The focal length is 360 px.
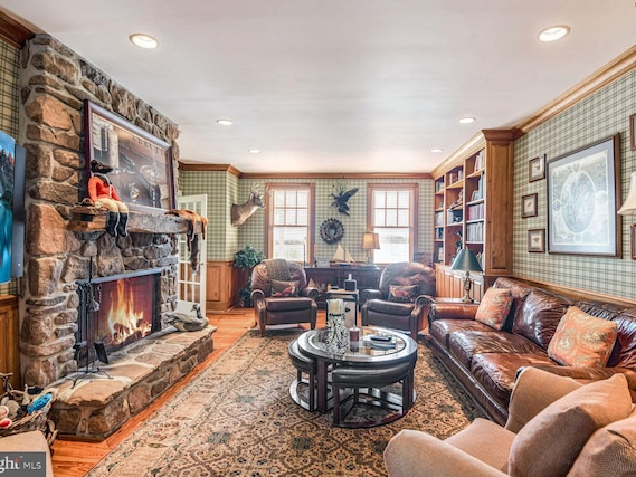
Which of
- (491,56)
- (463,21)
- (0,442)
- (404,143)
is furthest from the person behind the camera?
(404,143)

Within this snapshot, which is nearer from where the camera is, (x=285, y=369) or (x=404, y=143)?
(x=285, y=369)

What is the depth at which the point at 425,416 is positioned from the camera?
8.82ft

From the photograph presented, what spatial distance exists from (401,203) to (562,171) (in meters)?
3.69

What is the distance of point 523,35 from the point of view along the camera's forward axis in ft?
7.29

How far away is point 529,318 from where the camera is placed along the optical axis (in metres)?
3.11

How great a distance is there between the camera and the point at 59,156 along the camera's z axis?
2553 mm

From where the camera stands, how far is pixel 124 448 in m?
2.30

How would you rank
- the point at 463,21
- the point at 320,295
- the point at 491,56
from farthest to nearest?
the point at 320,295 → the point at 491,56 → the point at 463,21

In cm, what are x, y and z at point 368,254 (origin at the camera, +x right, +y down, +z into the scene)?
(96, 30, 684)

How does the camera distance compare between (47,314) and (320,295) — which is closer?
(47,314)

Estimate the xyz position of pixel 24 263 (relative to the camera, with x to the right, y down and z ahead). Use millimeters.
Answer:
(-1888, 158, 2374)

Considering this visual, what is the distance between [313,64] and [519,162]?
2.79 metres

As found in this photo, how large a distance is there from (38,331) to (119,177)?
52.1 inches

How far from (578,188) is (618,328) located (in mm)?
1337

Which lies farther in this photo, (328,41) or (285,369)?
(285,369)

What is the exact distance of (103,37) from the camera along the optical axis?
7.86 ft

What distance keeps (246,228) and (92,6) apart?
5172 millimetres

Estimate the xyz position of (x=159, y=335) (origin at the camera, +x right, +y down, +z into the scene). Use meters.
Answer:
(-1.61, 0.99, 3.72)

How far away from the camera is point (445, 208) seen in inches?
229

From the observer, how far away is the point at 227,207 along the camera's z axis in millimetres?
6478

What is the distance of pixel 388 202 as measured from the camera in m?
6.95

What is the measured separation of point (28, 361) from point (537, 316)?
149 inches
